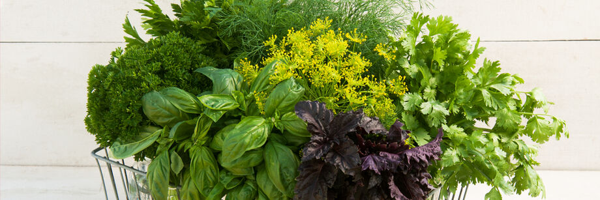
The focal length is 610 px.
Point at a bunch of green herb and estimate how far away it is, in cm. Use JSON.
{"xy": [139, 81], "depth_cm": 66.5}
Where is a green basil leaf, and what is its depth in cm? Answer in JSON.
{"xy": [135, 144], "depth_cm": 64.5}
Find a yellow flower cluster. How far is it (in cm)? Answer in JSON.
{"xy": [329, 69], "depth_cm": 62.1}
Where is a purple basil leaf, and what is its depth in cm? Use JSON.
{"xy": [381, 162], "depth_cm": 56.5}
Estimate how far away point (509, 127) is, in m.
0.664
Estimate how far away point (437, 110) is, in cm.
65.2
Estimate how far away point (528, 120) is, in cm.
69.0
